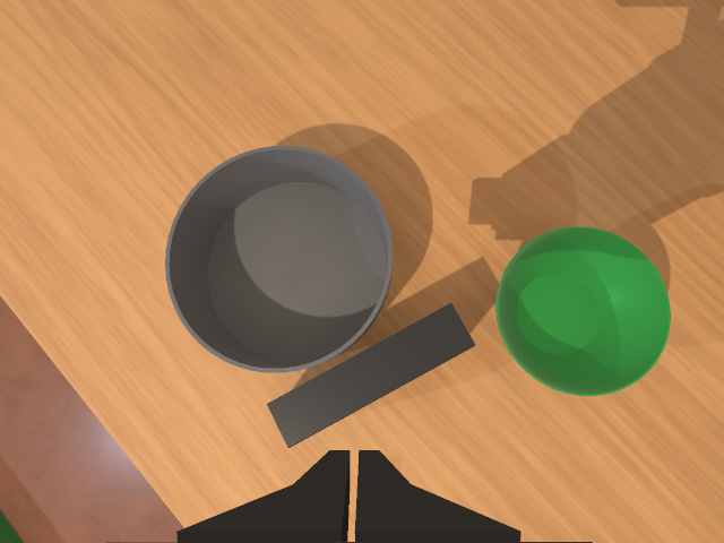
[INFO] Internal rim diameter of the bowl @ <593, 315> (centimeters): 8.8
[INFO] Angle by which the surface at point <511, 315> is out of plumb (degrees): 37
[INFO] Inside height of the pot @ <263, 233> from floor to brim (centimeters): 5.1
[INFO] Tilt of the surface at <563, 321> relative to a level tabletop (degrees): 0
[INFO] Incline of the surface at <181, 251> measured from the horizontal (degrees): 89
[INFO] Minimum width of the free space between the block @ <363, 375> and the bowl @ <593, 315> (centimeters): 1.6
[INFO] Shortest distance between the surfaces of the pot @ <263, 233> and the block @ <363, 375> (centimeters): 0.5
